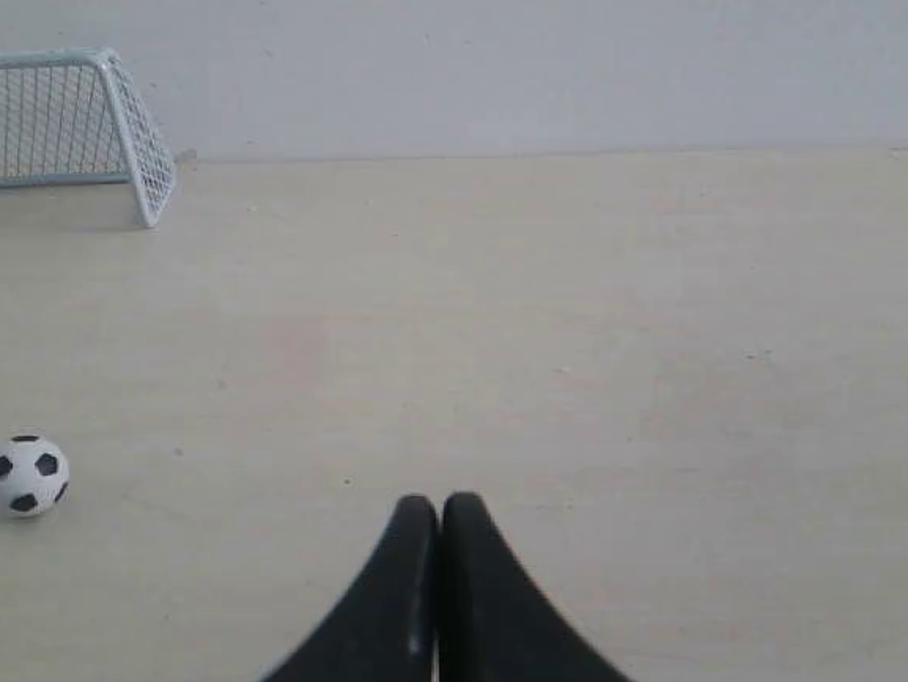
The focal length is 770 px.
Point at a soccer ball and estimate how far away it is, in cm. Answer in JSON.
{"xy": [24, 474], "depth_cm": 33.0}
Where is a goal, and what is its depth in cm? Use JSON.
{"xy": [57, 133], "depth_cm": 62.3}
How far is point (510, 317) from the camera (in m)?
0.47
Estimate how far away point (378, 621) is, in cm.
8.1
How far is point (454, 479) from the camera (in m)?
0.36
